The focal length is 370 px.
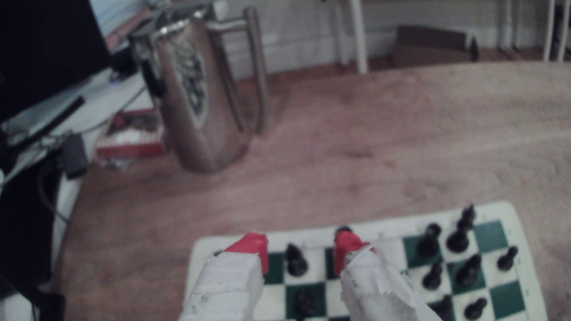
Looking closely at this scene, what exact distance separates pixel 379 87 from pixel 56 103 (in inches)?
29.69

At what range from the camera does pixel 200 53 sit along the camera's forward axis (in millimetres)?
334

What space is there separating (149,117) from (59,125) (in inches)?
13.35

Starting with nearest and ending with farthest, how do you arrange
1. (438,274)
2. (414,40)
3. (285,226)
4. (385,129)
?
(438,274) → (285,226) → (385,129) → (414,40)

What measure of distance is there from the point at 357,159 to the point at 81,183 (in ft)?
1.329

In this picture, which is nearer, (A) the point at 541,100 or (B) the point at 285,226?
(B) the point at 285,226

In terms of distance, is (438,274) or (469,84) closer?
(438,274)

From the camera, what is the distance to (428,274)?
29.3cm

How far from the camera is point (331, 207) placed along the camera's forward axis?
375 mm

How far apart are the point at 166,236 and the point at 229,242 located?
78mm

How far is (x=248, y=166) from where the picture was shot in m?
0.436

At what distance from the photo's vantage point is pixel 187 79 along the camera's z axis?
343 millimetres

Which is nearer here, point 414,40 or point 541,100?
point 541,100

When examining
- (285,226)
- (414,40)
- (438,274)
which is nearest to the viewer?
(438,274)

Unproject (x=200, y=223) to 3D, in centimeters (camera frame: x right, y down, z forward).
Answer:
(-10.8, 6.0, 38.5)

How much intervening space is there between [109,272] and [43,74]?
432 mm

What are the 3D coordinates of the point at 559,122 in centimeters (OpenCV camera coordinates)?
(38.9, -7.0, 40.9)

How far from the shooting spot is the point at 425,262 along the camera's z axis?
12.27 inches

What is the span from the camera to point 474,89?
484 millimetres

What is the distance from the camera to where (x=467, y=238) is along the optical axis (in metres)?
0.304

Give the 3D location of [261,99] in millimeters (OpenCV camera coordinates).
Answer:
(-41, -74, 386)

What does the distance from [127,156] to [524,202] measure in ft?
1.673

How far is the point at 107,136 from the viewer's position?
18.10 inches
